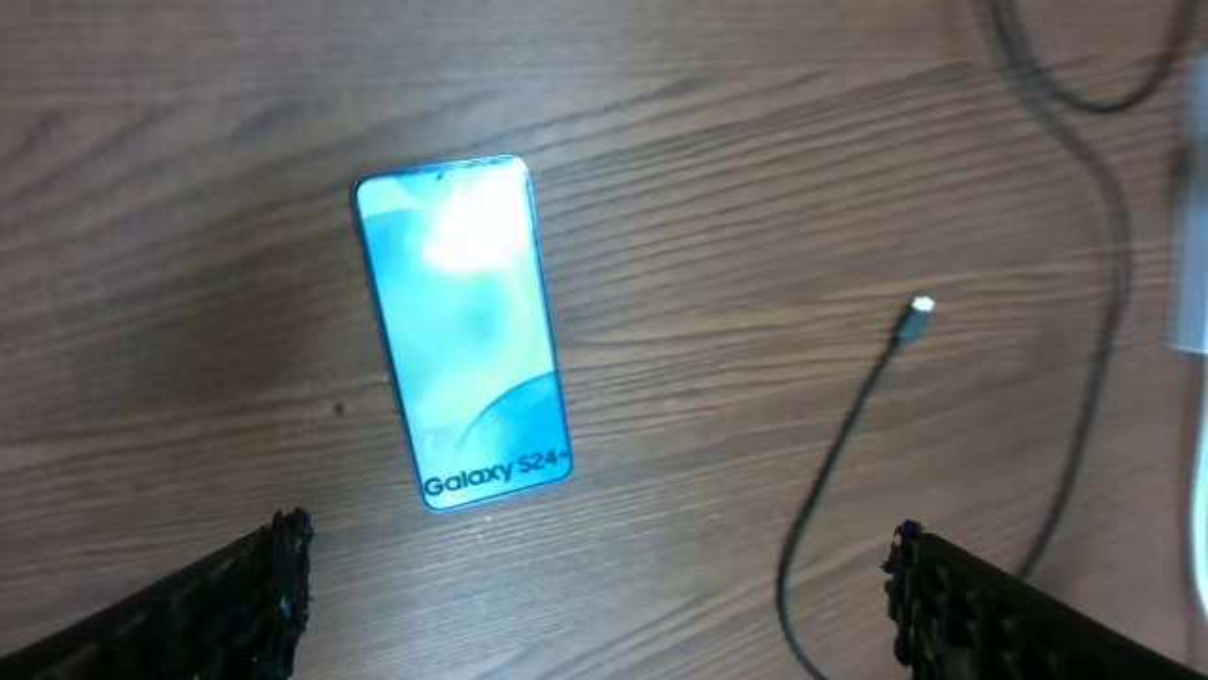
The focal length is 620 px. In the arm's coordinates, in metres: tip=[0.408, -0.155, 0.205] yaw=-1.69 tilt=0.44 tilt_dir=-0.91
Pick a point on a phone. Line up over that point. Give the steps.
Phone: pixel (446, 216)
Where the gripper would land: (467, 349)
Error right in the picture ≈ -0.008 m
Error up in the picture ≈ 0.059 m
Picture right, in the arm's axes = (cos(yaw), sin(yaw)) = (cos(-1.69), sin(-1.69)) = (-0.119, -0.993)
Picture up, in the arm's axes = (-sin(yaw), cos(yaw)) = (0.993, -0.119)
Move = error right × picture right + error up × picture up = -0.008 × (-0.119, -0.993) + 0.059 × (0.993, -0.119) = (0.060, 0.001) m
Target = tip + move = (0.408, -0.155) + (0.060, 0.001) = (0.468, -0.154) m
Distance to move = √(0.060² + 0.001²) = 0.060 m
Already lined up (within 0.02 m)? 0.060 ≥ 0.02, so no
